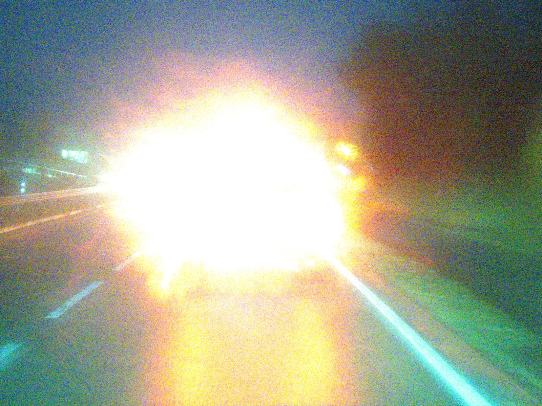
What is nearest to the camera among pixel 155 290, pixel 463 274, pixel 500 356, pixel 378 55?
pixel 500 356

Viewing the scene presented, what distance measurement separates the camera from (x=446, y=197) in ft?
144

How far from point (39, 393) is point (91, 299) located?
5.40 metres

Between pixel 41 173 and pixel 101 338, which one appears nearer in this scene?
pixel 101 338

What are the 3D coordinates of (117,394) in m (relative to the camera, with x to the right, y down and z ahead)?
(-1.00, 1.24, 7.58)

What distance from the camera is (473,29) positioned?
139ft

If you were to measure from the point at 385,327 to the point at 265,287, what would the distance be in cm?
387

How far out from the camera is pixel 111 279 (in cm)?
1578

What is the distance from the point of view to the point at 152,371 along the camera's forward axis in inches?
337

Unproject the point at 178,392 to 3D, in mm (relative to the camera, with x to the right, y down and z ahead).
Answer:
(-637, 1288, 7958)

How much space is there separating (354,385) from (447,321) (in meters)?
3.02

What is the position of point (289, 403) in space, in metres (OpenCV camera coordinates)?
(0.12, 1.28, 7.47)

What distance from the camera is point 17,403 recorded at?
24.1ft

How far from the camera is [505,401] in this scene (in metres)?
7.35

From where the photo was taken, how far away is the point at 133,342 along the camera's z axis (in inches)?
387

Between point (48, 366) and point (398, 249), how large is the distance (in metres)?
12.0

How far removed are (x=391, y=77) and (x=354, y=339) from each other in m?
59.0

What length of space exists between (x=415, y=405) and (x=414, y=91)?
5028 cm

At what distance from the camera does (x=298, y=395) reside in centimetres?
773

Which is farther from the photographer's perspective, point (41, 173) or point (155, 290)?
point (41, 173)

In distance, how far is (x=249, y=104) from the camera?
1442 cm

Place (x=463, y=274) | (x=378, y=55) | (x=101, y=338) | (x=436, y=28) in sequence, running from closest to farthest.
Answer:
(x=101, y=338) → (x=463, y=274) → (x=436, y=28) → (x=378, y=55)

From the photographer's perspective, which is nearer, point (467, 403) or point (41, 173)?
point (467, 403)
